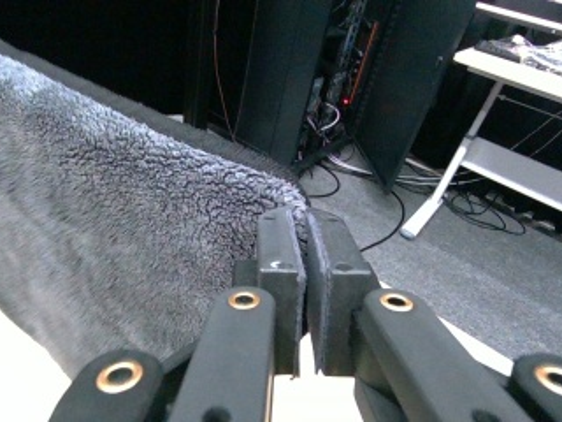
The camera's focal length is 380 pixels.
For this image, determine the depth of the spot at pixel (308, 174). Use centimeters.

204 cm.

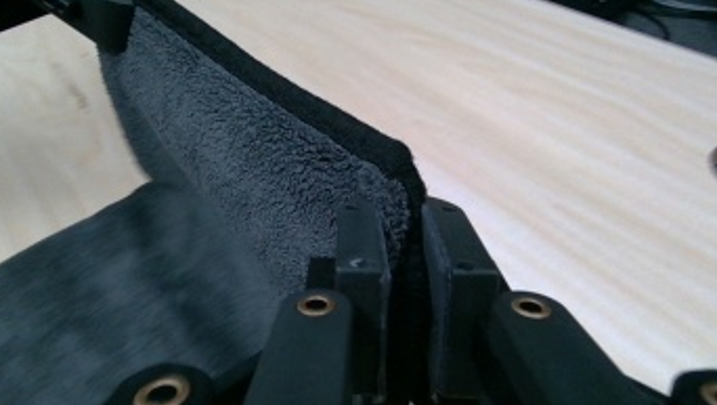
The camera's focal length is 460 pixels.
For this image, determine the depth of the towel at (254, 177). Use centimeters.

14 cm.

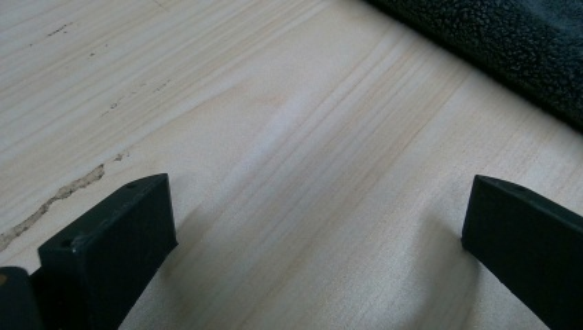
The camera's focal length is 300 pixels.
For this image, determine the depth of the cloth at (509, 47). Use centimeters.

12 cm.

